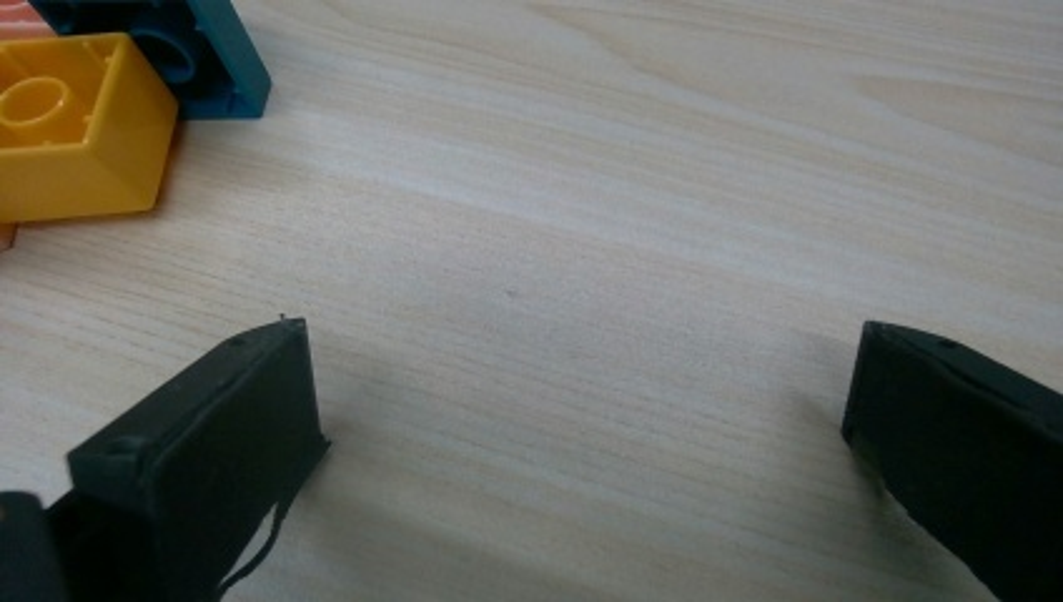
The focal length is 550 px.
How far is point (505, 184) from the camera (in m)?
0.122
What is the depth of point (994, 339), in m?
0.104
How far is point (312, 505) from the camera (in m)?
0.091
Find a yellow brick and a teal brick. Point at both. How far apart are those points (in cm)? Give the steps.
Yellow brick: pixel (73, 124), depth: about 10.4 cm
Teal brick: pixel (209, 56), depth: about 12.2 cm
Offset across the image: about 2.6 cm
Depth offset = 12.2 - 10.4 = 1.8 cm
Distance = sqrt(offset across the image^2 + depth offset^2) = sqrt(2.6^2 + 1.8^2) = 3.2 cm
